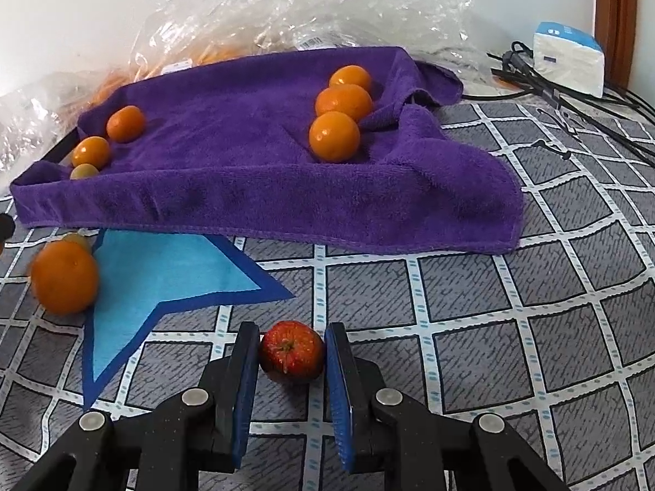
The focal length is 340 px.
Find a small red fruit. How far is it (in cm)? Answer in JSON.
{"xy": [290, 352], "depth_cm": 10.6}
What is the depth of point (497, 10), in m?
0.324
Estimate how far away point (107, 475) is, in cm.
5.3
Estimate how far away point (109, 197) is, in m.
0.189
